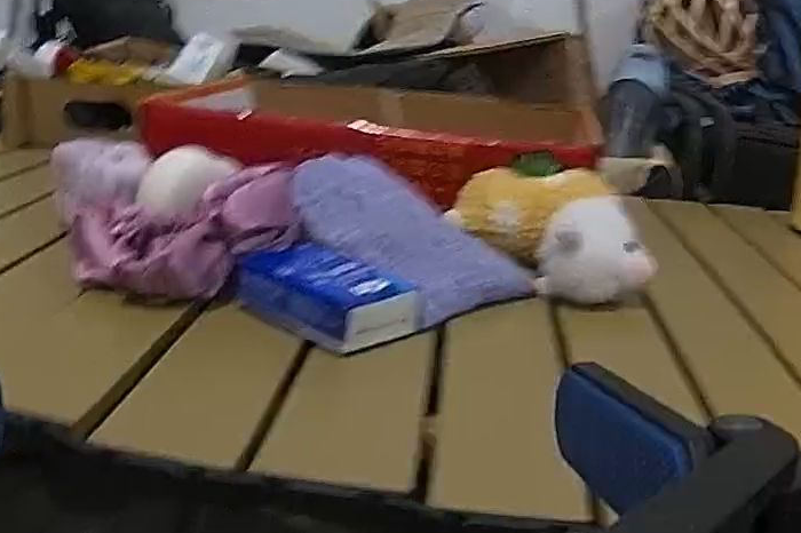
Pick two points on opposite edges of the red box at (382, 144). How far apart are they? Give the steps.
Actual span ≈ 32.1 cm
Edge pixels: (138, 124), (595, 162)
Span in pixels = √((595 - 138)² + (162 - 124)²) = 459 px
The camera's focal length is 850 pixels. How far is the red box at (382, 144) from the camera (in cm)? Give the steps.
Depth = focal length · actual span / span in pixels = 850 · 32.1 / 459 = 59.4 cm
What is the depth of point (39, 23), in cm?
117.1
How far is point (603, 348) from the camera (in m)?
0.38
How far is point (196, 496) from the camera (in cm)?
27.1
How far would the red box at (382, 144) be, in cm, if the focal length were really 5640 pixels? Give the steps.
Depth = focal length · actual span / span in pixels = 5640 · 32.1 / 459 = 394.4 cm
